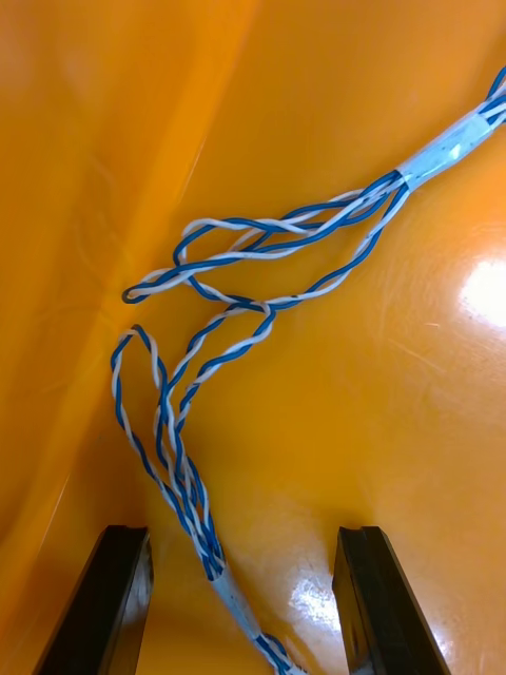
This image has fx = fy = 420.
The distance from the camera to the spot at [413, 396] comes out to 9.5 cm.
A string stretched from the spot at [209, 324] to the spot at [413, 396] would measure 4.9 cm.
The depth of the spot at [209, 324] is 9.1 cm.
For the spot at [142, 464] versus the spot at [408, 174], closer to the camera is the spot at [408, 174].
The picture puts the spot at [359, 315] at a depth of 9.1 cm.
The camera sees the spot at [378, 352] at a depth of 9.3 cm.
